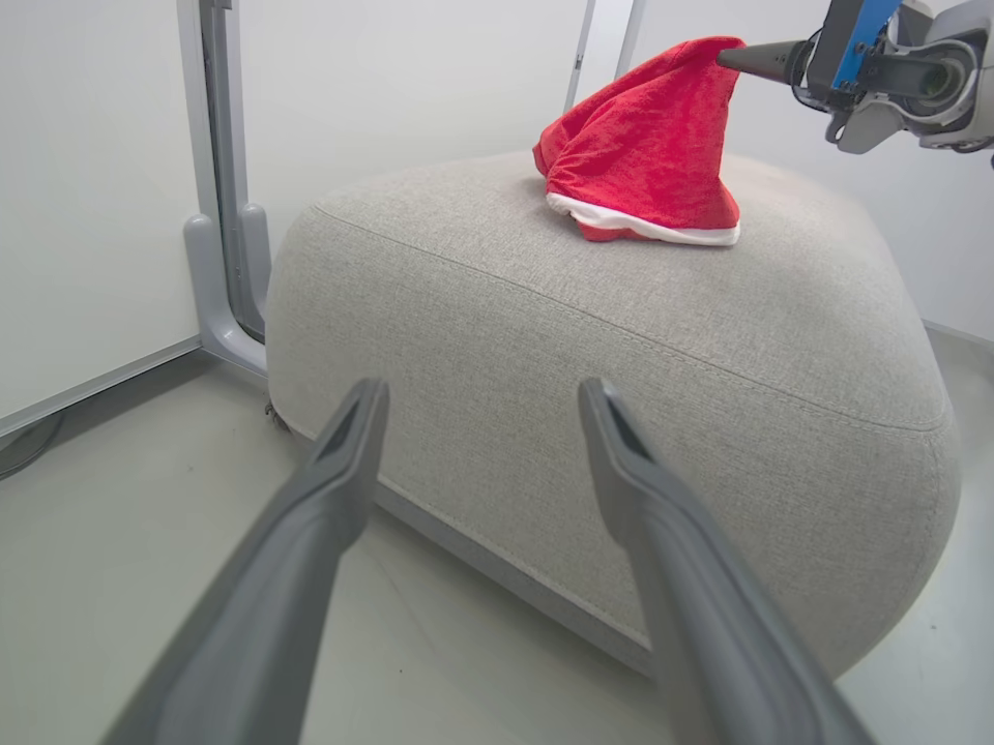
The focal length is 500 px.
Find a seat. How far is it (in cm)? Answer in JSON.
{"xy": [666, 343], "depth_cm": 31.3}
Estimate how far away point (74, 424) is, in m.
0.613
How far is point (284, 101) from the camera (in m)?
0.664
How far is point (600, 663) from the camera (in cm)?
47.6
